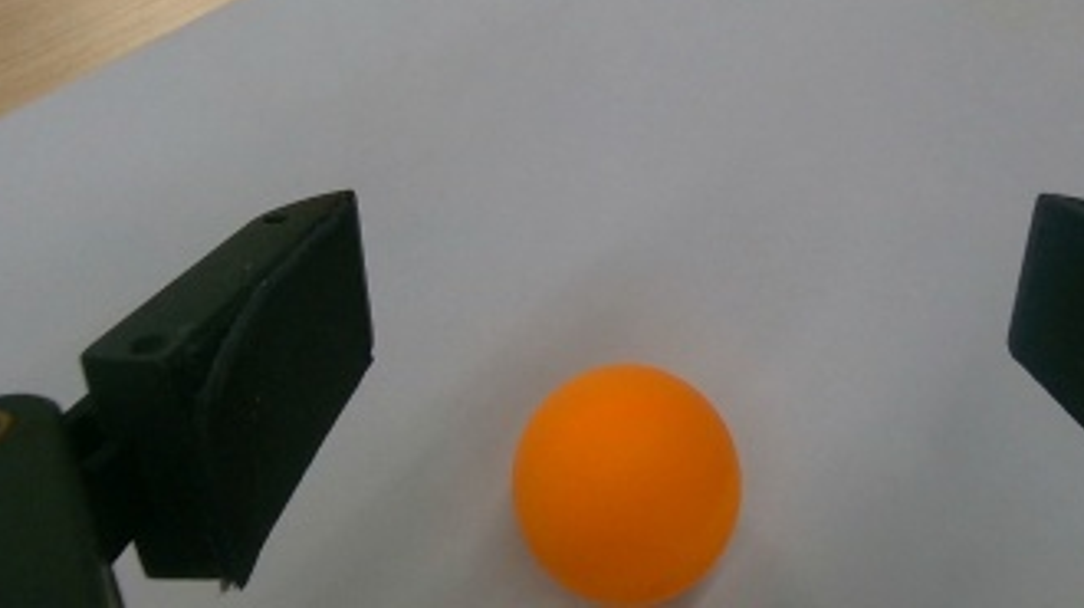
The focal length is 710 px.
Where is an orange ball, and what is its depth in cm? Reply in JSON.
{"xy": [625, 478], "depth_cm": 11.4}
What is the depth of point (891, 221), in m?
0.185
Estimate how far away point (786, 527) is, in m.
0.143
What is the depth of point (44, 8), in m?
0.225
